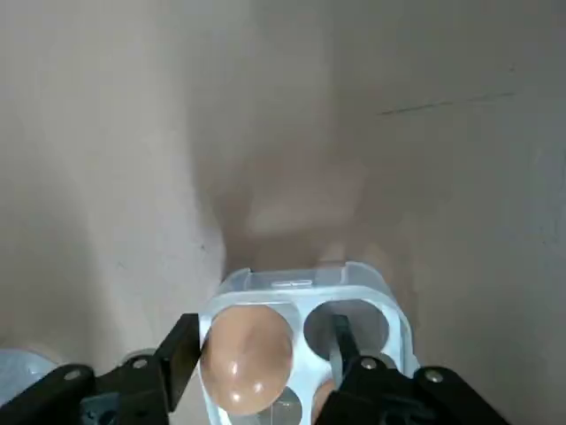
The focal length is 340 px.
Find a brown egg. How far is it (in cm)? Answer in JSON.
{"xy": [246, 359], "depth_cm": 14.0}
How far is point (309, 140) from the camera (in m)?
0.171
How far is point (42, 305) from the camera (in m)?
0.215
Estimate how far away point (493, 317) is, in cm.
18.7
